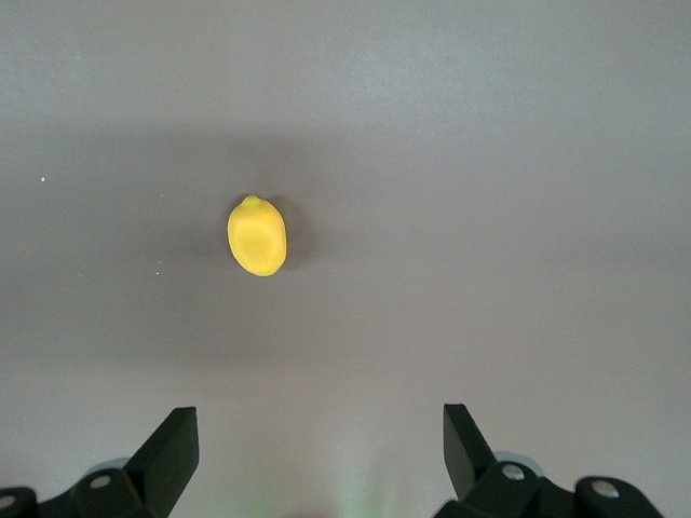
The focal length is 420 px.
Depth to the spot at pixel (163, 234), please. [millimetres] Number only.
491
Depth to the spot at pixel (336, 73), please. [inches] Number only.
17.1
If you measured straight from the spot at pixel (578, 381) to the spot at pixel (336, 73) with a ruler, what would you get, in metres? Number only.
0.507
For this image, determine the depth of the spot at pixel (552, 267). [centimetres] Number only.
51.3
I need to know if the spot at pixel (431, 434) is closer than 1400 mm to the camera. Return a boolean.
True
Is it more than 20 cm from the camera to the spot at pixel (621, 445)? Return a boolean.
True
